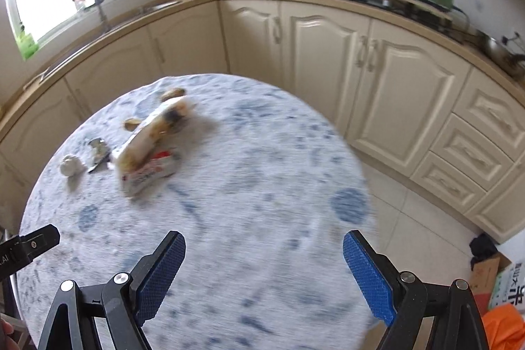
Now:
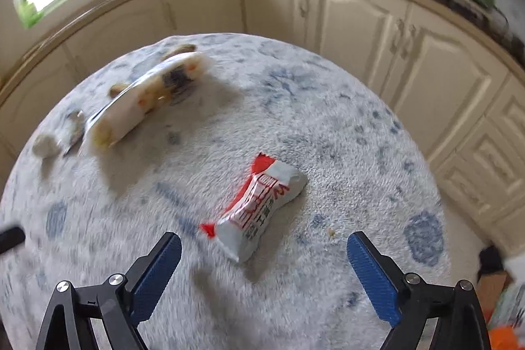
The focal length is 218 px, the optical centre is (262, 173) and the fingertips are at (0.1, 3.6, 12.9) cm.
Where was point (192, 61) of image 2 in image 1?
[183, 102]
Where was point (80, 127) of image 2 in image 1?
[101, 151]
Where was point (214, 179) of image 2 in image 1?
[206, 178]
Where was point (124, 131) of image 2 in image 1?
[143, 156]
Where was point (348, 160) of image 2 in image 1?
[289, 159]
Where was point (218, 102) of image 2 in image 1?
[204, 130]
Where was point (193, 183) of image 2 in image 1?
[192, 181]
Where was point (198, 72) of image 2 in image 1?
[188, 109]
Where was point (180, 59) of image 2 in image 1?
[174, 102]
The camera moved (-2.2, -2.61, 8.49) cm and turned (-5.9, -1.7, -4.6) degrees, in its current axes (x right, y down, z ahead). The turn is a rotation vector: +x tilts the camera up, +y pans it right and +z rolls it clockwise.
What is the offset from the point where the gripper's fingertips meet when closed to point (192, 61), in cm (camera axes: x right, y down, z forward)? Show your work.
In image 1: (183, 102)
Lens distortion: too large to triangulate
Estimated depth ≈ 17.6 cm
Right of the camera ≈ -6.6 cm
Down from the camera ≈ -10.5 cm
From the fingertips = (right, down, depth) − fingertips = (-6.6, -10.5, 17.6) − (0.1, 3.6, 12.9) = (-6.7, -14.1, 4.7) cm
Is that point where the fingertips would close? no
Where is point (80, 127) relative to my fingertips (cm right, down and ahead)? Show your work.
In image 1: (101, 151)
Lens distortion: too large to triangulate
Estimated depth ≈ 17.0 cm
Right of the camera ≈ -19.9 cm
Down from the camera ≈ -5.0 cm
From the fingertips = (right, down, depth) − fingertips = (-19.9, -5.0, 17.0) − (0.1, 3.6, 12.9) = (-20.0, -8.6, 4.1) cm
Is that point where the fingertips would close? no
